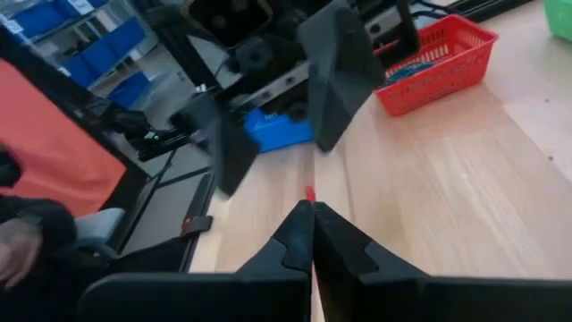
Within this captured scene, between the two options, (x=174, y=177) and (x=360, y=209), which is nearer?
(x=360, y=209)

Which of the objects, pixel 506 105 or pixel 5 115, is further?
pixel 5 115

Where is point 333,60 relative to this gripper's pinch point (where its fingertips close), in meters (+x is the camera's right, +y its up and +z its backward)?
(0.014, 0.073, -0.045)

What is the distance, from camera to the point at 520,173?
0.879 feet

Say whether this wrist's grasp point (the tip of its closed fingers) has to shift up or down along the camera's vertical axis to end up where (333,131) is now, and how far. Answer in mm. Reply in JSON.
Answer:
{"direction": "up", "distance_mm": 34}

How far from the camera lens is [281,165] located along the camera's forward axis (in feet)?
1.484

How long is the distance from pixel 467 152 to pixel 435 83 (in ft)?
0.349

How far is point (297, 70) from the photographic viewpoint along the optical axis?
7.42 inches

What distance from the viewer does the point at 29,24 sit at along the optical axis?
102.78 inches

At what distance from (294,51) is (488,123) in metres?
0.261

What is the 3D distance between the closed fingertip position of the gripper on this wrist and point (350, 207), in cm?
23.6

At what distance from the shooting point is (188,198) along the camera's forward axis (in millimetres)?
2086

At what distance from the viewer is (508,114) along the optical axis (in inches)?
12.55

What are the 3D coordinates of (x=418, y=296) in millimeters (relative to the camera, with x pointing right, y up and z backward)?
(18, -18, -38)

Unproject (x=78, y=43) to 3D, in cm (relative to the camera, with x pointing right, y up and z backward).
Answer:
(-245.1, 139.4, -336.6)

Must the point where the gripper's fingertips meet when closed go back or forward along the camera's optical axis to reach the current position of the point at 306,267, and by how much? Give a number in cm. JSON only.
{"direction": "back", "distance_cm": 4.9}

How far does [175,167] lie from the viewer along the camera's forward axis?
2.536 m

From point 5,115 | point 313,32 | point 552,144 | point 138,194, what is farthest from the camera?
point 138,194

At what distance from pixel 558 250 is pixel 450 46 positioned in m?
0.322

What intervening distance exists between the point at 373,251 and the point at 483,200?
0.258 metres

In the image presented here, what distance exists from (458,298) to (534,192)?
0.291 m

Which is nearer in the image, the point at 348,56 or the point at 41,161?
the point at 348,56

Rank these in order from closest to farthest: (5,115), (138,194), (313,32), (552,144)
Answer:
(313,32) → (552,144) → (5,115) → (138,194)

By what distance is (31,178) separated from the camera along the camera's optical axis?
162.8 centimetres

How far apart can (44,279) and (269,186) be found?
592mm

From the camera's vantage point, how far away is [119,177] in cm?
224.8

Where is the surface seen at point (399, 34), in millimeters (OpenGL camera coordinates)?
(66, 75, -168)
